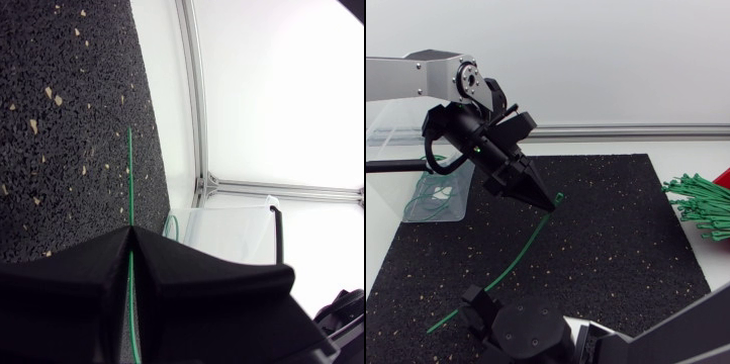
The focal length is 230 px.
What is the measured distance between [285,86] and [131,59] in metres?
0.54

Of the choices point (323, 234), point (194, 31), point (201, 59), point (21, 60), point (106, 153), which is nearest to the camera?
point (21, 60)

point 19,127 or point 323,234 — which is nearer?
point 19,127

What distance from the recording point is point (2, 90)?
0.07 meters

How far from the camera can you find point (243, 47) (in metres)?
0.52

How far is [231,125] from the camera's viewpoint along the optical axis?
2.306ft

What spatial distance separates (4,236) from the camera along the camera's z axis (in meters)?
0.07

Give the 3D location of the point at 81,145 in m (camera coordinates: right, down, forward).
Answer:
(-0.060, -0.022, 0.129)

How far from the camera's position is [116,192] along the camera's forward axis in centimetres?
18.4

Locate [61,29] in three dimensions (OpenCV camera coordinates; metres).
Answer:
(-0.061, -0.083, 0.092)

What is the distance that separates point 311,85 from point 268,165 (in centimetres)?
32.3

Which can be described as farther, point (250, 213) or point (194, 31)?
point (194, 31)

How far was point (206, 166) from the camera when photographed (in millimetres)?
789

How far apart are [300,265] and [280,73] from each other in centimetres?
57.1

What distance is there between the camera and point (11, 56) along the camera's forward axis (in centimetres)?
6.5

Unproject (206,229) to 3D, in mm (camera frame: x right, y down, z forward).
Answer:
(38, 71, 339)

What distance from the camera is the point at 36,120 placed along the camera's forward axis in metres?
0.09

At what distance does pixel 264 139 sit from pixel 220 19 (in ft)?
1.29

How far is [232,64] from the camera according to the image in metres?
0.56

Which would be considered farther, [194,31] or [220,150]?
[220,150]

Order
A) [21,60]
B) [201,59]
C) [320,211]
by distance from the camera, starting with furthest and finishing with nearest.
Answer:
[320,211] → [201,59] → [21,60]

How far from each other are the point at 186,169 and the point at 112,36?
0.46 m

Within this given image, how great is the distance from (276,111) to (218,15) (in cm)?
32.0
